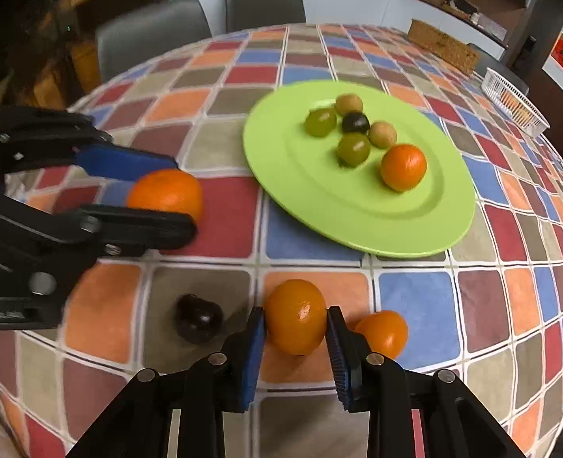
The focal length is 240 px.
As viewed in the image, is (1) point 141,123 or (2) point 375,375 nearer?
(2) point 375,375

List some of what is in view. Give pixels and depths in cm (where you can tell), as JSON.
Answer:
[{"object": "brown woven box", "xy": [442, 45]}, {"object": "large orange", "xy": [166, 193], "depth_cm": 9.9}, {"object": "dark plum", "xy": [198, 318], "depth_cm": 11.5}, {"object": "smaller orange", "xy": [296, 315], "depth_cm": 10.6}, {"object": "green plate", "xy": [304, 181], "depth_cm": 17.2}, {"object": "white basket", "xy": [513, 102]}]

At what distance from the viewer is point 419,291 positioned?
14.9 cm

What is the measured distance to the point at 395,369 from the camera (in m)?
0.066

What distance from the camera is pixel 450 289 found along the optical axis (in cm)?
15.0

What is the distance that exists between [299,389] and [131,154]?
0.155 meters

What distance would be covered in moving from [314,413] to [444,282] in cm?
13.3

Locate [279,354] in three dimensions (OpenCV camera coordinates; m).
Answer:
(-0.002, 0.072, 0.126)

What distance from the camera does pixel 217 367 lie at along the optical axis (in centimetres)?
7.1

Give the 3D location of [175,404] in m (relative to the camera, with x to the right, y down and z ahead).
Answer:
(-0.038, 0.059, 0.062)

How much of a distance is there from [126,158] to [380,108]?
25.4 cm

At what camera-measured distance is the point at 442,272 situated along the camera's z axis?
6.18 inches

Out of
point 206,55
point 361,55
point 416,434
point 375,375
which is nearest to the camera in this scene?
point 375,375

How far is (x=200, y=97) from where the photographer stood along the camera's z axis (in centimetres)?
24.9

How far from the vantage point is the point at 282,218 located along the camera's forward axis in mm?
170

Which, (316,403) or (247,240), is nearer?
(316,403)

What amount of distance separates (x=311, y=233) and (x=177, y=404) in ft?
0.431

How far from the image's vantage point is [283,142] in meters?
0.195
